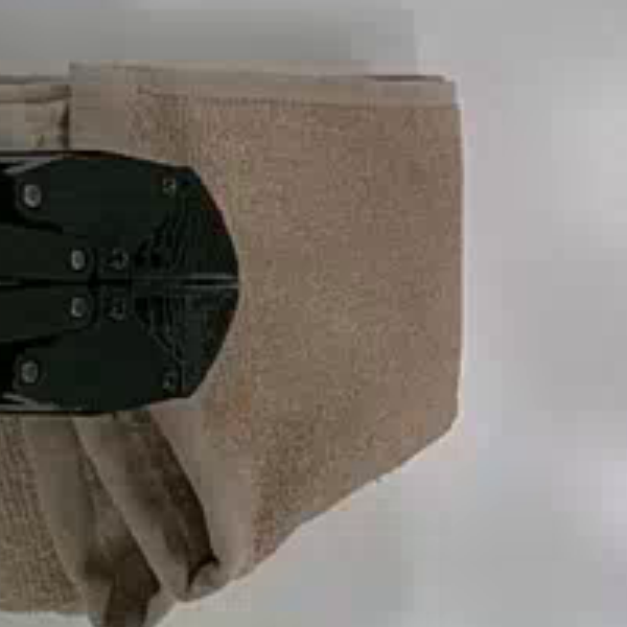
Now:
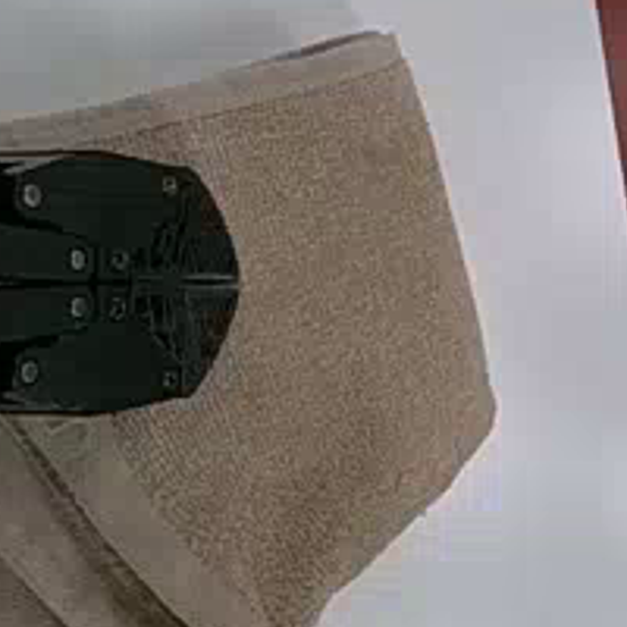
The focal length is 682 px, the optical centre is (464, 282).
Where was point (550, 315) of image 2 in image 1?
[573, 302]
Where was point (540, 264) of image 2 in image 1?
[573, 261]
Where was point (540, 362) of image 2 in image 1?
[560, 338]
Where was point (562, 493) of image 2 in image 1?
[559, 447]
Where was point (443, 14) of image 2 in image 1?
[538, 57]
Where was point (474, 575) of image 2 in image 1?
[487, 496]
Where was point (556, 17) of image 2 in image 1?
[618, 63]
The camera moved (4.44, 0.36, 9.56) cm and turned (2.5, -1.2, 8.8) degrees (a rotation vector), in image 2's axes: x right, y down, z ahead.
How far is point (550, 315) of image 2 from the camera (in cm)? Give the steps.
Same point in image 1: (573, 302)
Lens distortion: small
Corrected for the turn = (573, 302) rotated by (-2.5, 1.2, -8.8) degrees = (592, 314)
Shift in x = 592 - 550 = 42 px
Pixels from centre = 592 - 464 = 128 px
Depth = (focal length * move right - pixels from centre * move ahead) / shift = (682 * 4.44 - 128 * 9.56) / 42 = (3028.08 - 1223.68) / 42 = 1804.4 / 42 = 43.0 cm
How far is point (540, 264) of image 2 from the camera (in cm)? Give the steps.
Same point in image 1: (573, 261)
Lens distortion: small
Corrected for the turn = (573, 261) rotated by (-2.5, 1.2, -8.8) degrees = (585, 273)
Shift in x = 585 - 540 = 45 px
Pixels from centre = 585 - 464 = 121 px
Depth = (focal length * move right - pixels from centre * move ahead) / shift = (682 * 4.44 - 121 * 9.56) / 45 = (3028.08 - 1156.76) / 45 = 1871.32 / 45 = 41.6 cm
